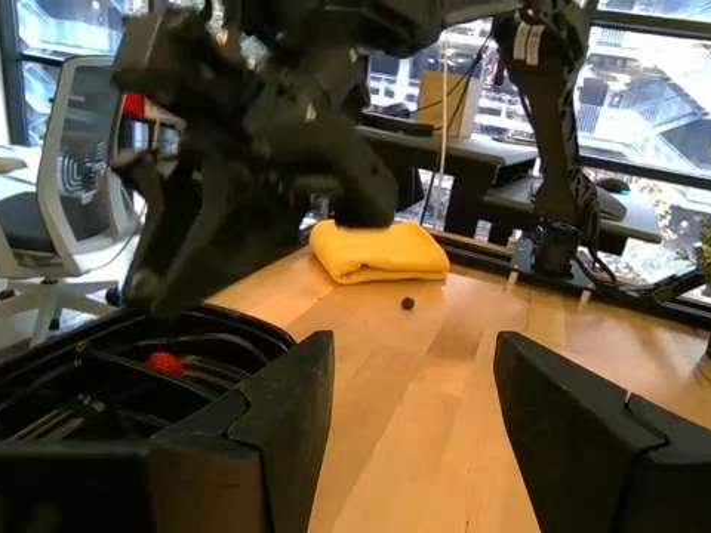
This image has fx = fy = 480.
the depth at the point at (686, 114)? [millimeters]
2804
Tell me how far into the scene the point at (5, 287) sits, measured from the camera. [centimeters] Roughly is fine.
226
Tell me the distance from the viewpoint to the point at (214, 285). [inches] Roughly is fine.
9
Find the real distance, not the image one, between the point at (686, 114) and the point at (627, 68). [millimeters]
450
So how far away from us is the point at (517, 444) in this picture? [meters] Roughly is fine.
0.09
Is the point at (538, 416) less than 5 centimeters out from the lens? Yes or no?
no
